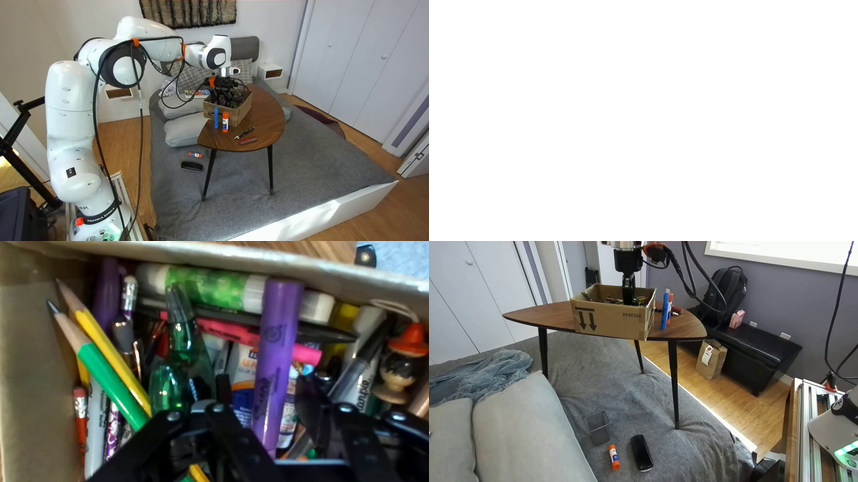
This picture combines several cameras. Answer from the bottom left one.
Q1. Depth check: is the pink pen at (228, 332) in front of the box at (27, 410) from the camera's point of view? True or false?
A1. false

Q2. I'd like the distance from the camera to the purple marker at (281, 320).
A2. ~143mm

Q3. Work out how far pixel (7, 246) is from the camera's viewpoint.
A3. ~102mm

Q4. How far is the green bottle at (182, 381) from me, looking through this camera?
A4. ~151mm

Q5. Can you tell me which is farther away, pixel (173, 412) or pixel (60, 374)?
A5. pixel (60, 374)

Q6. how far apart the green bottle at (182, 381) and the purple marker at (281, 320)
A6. ~57mm

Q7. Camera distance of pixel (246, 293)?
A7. ~150mm

